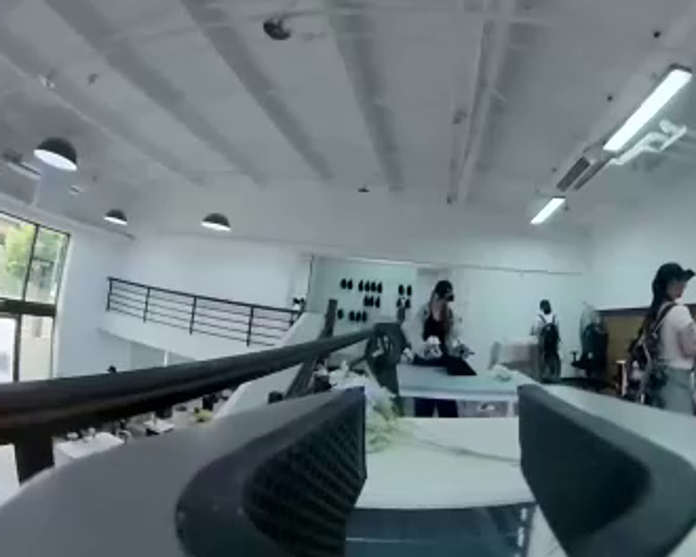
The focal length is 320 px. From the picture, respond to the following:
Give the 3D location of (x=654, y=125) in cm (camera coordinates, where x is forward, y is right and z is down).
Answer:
(167.4, 255.6, -128.0)

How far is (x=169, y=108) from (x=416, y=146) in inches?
154.83

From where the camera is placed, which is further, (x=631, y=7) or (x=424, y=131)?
(x=424, y=131)

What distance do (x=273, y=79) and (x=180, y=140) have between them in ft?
9.210

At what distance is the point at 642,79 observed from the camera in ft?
5.392

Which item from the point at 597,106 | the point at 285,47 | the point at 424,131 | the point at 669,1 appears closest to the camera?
the point at 669,1

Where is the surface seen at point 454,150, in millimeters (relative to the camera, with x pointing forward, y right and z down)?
(4053, 1442, -1805)

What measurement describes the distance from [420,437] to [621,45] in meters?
3.179

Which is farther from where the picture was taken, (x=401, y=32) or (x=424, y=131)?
(x=424, y=131)

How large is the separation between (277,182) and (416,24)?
4.776m

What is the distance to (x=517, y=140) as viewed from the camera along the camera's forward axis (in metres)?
3.506

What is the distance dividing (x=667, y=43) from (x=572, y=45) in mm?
819

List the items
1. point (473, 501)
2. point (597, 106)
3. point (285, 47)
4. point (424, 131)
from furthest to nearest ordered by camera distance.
point (424, 131) → point (285, 47) → point (597, 106) → point (473, 501)

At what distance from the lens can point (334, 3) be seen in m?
2.203

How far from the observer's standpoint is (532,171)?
4.208m

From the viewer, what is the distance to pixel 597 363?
4498 mm

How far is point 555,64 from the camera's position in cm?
207.6

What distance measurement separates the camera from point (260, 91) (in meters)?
3.991

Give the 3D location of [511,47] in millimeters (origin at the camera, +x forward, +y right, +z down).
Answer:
(2111, 1353, -2076)

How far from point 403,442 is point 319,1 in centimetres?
299.4

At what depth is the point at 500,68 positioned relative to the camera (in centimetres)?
232.5

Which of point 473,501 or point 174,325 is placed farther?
point 174,325

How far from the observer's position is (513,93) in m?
2.698
